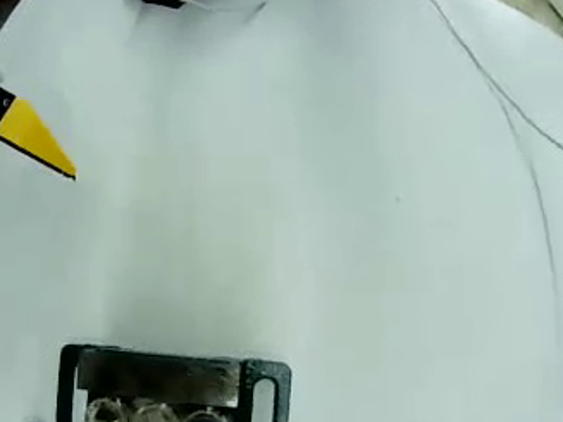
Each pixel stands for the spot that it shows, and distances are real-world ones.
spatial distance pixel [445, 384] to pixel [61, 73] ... 38.2 cm.
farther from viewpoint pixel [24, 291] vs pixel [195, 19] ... Pixel [195, 19].
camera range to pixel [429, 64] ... 31.7 cm.
